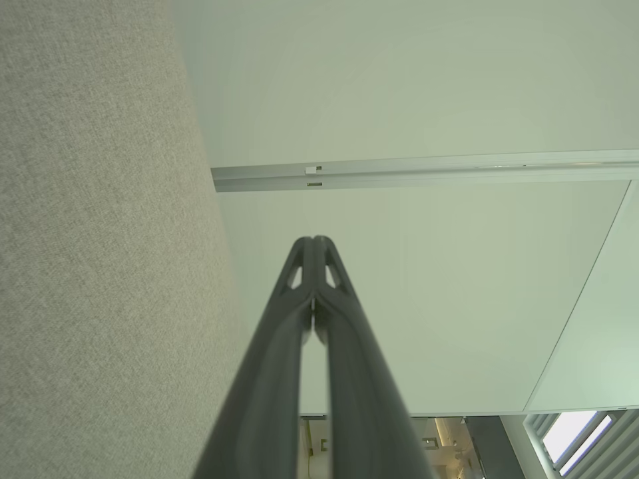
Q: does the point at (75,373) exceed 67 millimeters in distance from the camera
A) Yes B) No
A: A
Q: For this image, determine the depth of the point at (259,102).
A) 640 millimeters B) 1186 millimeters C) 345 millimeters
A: A
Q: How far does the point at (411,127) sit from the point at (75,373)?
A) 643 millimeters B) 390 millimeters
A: A
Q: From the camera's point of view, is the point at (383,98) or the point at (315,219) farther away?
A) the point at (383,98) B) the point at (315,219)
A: B
